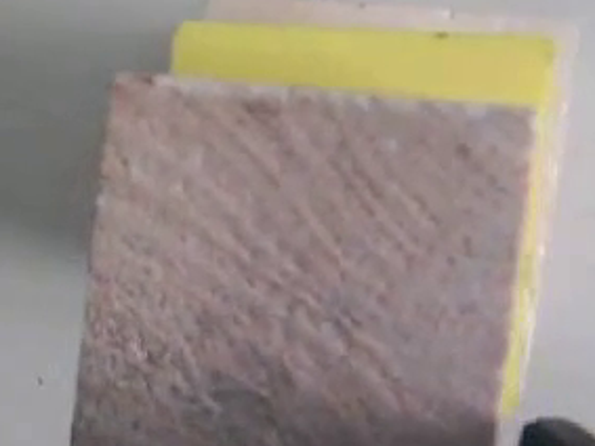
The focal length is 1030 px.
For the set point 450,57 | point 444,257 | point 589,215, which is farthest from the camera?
point 589,215

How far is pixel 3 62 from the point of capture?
32.0 centimetres

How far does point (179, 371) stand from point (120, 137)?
1.10 inches

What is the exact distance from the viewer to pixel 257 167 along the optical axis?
0.385ft

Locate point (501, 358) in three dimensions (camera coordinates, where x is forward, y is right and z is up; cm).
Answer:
(11.5, 2.2, -1.5)

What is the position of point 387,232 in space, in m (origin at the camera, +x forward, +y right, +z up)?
(0.116, 0.010, -0.001)

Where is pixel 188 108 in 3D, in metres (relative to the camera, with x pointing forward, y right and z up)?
(0.118, -0.013, 0.013)

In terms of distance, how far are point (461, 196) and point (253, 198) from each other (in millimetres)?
23

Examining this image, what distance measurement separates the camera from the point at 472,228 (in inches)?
4.52

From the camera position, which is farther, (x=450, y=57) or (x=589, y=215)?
(x=589, y=215)

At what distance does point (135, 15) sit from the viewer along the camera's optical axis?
31.4 cm

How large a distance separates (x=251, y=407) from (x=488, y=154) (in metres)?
0.039

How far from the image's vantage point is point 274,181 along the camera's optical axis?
0.117m

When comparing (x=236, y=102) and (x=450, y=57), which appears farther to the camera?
(x=450, y=57)

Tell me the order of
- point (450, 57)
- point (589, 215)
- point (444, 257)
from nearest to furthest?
point (444, 257) < point (450, 57) < point (589, 215)

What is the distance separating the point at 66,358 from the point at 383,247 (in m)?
0.229

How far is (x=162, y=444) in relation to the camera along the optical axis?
4.71 inches

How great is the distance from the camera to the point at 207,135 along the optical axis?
0.386 ft

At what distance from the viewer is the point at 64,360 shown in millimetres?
325

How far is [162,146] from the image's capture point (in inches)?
4.65

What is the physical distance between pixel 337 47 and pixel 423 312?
0.064m

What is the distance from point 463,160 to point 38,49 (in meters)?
0.231
